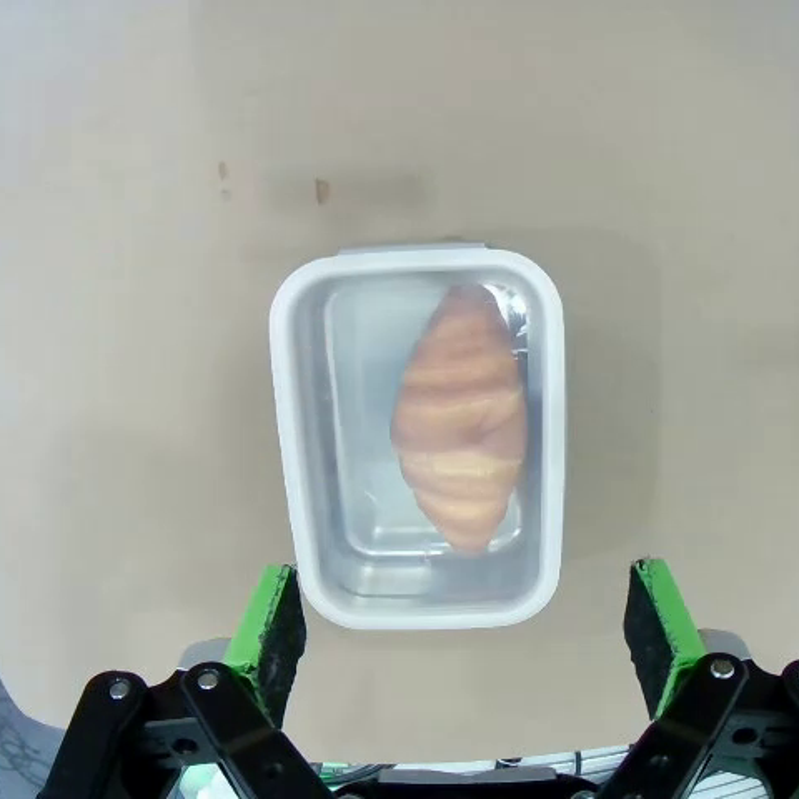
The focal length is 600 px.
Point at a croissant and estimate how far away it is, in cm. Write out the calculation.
Position in the image: (461, 403)
Endpoints: (458, 287), (458, 548)
Size in pixels = 548 - 287 = 261 px
Physical size ≈ 13.9 cm
Distance = focal length × physical size / size in pixels = 600 × 13.9 / 261 = 32.0 cm
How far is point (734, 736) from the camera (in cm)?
8.7
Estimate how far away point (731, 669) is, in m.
0.091
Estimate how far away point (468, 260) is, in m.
0.265
